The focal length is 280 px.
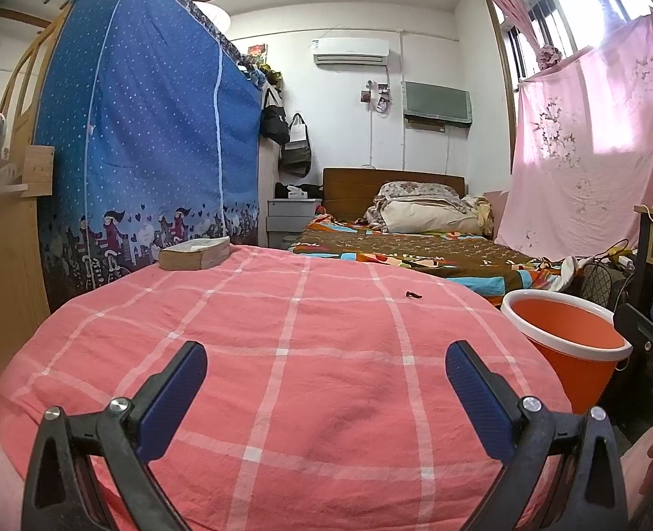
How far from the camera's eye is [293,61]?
2411mm

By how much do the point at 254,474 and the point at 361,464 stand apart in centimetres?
5.9

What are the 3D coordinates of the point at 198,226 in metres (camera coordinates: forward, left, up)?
(1.113, 0.552, 0.168)

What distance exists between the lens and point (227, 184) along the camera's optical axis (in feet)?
4.486

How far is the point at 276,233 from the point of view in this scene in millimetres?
2325

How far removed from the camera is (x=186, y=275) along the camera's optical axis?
377 mm

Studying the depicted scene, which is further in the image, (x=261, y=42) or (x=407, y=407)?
(x=261, y=42)

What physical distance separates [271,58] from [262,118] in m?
1.303

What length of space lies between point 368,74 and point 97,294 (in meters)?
3.003

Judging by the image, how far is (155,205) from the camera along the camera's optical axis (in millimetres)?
831

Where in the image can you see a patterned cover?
(419,249)

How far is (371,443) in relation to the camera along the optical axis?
0.140 m

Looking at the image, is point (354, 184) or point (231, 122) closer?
point (231, 122)

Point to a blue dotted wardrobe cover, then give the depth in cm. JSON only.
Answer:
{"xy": [137, 149], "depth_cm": 69.3}

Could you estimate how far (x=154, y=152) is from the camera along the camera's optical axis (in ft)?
2.553

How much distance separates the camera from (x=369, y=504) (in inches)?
4.07

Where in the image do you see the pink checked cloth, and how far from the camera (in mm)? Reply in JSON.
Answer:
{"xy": [282, 340], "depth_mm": 235}

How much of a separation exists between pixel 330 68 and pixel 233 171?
1.904 meters

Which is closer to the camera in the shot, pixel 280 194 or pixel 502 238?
pixel 502 238

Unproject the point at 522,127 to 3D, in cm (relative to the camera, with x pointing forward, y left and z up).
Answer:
(141.1, -136.3, 95.4)
